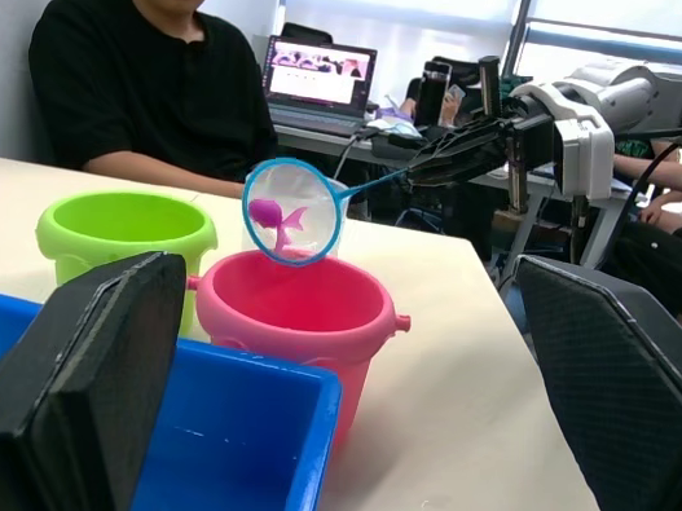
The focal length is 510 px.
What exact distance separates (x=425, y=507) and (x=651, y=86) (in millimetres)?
352

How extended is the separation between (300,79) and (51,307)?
58.33 inches

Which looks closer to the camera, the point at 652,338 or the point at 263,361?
the point at 652,338

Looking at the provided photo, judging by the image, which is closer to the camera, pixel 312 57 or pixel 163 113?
pixel 163 113

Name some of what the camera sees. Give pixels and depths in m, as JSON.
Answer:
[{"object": "pink fish", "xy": [275, 215], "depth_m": 0.333}]

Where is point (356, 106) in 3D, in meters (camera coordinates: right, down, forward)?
(0.040, -0.433, 1.453)

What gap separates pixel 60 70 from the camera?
33.11 inches

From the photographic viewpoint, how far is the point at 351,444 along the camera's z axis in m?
0.336

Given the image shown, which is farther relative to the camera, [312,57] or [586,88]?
[312,57]

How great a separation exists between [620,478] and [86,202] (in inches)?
15.58

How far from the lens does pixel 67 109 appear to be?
847 mm

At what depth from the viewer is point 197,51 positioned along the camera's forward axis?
38.53 inches

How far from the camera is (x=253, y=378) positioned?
0.847ft

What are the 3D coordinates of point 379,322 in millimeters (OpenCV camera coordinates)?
(21, 37, 288)

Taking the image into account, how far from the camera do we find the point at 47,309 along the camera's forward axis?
0.068m

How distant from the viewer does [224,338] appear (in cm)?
27.2

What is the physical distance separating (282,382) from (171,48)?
34.55 inches

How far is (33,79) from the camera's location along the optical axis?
0.855 metres
